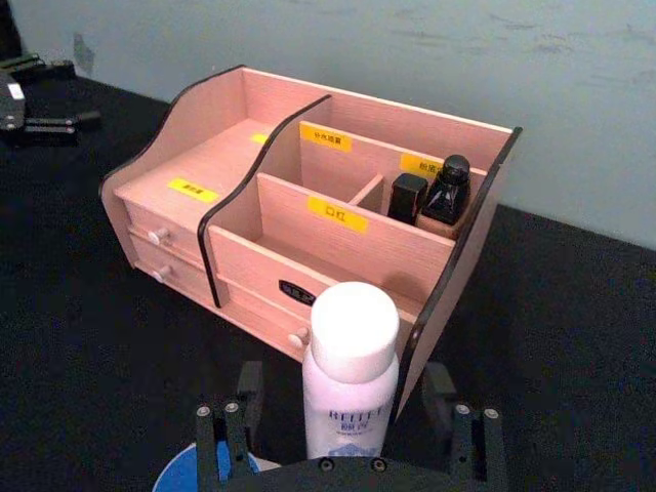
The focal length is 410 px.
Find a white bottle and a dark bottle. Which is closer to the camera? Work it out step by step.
White bottle: at (352, 363), depth ≈ 15.1 cm
Dark bottle: at (449, 189), depth ≈ 25.6 cm
Comparison: 15.1 < 25.6
Closer to the camera: white bottle
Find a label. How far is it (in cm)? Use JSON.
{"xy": [329, 210], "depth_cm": 29.0}
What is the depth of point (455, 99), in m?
0.433
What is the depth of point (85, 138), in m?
0.584
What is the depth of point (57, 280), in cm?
36.8
